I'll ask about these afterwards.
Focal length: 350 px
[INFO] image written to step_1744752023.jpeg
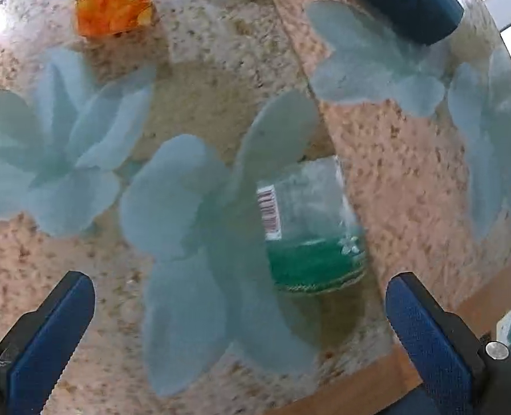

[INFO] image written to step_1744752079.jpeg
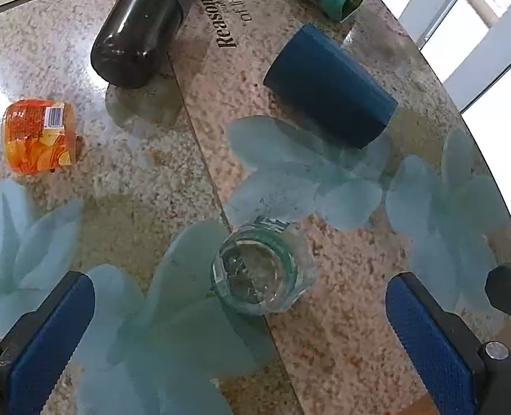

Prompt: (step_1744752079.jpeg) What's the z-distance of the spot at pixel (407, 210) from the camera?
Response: About 328mm from the camera.

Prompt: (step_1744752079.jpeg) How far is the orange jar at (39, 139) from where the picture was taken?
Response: 233mm, roughly.

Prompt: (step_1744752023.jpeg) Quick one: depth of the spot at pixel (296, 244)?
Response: That's 214mm.

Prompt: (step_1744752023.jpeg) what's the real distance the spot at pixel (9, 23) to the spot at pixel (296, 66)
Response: 261mm or so.

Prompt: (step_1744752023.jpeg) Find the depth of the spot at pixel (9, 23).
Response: The camera is 219mm from the spot at pixel (9, 23).

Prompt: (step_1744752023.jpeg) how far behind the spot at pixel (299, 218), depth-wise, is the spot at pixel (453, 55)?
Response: Close to 102mm.

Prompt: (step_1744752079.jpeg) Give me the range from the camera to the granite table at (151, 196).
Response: The depth is 292mm.

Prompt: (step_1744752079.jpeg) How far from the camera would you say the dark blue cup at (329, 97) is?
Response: Roughly 291mm from the viewpoint.

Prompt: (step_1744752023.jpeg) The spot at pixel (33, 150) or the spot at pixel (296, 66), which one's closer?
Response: The spot at pixel (33, 150), by the look of it.

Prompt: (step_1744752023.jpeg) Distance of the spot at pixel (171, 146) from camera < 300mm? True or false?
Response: true

